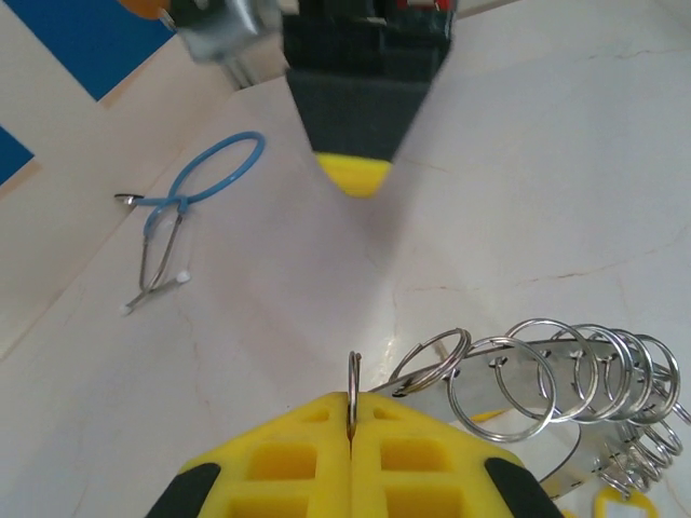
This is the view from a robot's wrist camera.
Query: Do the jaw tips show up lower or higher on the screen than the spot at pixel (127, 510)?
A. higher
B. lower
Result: A
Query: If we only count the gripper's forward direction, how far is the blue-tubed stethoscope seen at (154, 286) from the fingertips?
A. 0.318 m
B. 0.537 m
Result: A
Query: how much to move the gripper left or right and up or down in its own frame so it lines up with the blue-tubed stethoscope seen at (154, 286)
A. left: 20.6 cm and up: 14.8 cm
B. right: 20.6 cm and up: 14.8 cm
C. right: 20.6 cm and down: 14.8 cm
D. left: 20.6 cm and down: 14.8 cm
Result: D
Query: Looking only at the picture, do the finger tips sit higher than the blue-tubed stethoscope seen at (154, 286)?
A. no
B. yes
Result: A
